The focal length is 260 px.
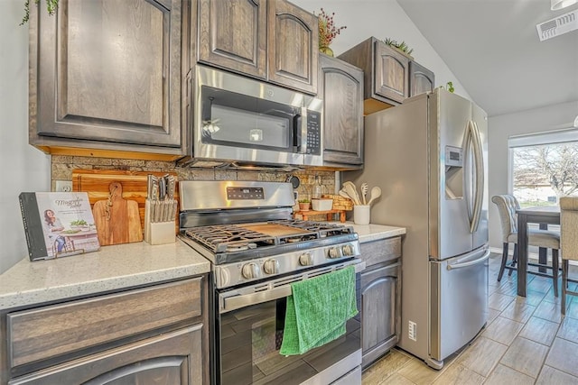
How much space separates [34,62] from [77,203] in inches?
22.3

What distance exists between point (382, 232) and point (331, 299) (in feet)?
2.11

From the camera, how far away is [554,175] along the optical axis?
3973 mm

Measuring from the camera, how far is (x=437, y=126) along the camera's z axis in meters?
1.66

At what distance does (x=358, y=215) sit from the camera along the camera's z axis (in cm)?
205

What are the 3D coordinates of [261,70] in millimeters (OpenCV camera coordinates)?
(-155, -686, 1457)

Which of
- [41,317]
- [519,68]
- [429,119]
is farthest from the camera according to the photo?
[519,68]

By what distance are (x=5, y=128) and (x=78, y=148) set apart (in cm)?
36

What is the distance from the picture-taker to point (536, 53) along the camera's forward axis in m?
3.15

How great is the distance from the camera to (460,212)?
1791mm

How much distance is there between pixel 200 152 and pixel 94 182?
56cm

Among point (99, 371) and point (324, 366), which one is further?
point (324, 366)

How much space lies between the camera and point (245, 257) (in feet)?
3.41

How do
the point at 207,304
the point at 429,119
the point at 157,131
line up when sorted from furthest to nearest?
1. the point at 429,119
2. the point at 157,131
3. the point at 207,304

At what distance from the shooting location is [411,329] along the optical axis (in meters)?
1.79

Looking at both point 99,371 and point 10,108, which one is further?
point 10,108

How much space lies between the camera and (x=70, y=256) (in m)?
1.06

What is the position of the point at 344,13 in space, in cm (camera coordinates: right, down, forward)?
(54, -174, 250)

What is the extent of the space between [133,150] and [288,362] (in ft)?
3.93

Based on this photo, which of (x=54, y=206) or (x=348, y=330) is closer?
(x=54, y=206)

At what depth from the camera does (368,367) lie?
5.61 feet

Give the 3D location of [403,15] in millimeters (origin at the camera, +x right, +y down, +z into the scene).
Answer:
(1422, -2203, 3225)

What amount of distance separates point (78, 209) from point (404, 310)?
2.03 m
